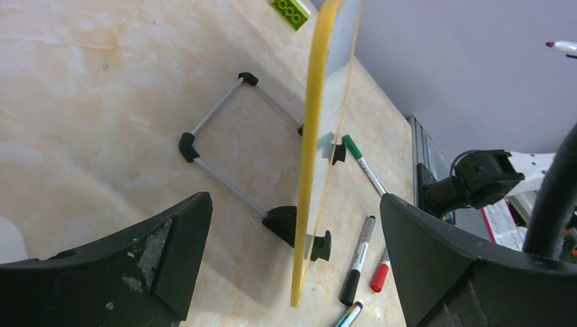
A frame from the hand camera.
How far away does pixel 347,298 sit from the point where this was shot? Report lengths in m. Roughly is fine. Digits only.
0.29

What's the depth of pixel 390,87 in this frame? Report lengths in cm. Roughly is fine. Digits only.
79

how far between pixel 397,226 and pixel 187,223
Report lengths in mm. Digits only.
83

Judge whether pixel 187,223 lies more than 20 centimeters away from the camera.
No.

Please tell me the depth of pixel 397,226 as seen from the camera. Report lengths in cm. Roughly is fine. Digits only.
12

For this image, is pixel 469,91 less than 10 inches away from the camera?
No.

